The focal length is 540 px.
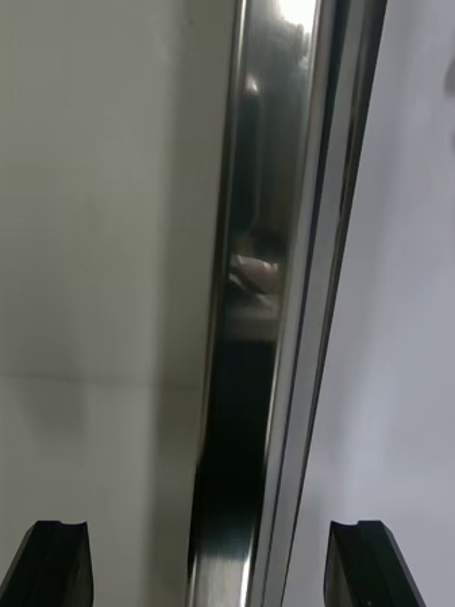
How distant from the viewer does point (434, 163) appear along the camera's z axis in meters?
0.100

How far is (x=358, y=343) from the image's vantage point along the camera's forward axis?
0.367 feet

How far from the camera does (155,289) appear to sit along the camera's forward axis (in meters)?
0.111

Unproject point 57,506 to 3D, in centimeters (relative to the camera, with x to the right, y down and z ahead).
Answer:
(-4.0, 4.8, 12.7)

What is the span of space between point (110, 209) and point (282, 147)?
0.046 metres

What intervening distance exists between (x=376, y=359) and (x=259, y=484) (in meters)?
0.041

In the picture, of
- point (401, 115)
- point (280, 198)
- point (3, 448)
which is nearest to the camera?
point (280, 198)

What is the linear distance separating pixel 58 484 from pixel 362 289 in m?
0.082

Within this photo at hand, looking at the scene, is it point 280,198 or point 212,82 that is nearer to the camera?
point 280,198

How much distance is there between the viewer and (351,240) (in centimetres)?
10.5

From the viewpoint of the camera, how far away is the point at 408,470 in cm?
12.2

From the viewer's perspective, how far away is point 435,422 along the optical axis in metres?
0.118

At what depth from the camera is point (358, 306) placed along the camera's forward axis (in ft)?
0.359

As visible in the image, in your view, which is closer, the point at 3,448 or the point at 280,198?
the point at 280,198

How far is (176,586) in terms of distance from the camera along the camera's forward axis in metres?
0.134

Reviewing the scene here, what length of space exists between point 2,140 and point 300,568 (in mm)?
117

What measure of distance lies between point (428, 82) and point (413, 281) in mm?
38

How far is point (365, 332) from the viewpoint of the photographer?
0.365 feet

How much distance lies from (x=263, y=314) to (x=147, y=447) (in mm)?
59

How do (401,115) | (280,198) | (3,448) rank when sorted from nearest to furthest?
(280,198), (401,115), (3,448)

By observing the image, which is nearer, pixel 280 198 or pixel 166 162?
pixel 280 198

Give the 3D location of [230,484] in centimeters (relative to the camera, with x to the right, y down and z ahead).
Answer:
(0.0, 2.9, 8.7)

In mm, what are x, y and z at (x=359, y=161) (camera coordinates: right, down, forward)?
(25, -27, 99)
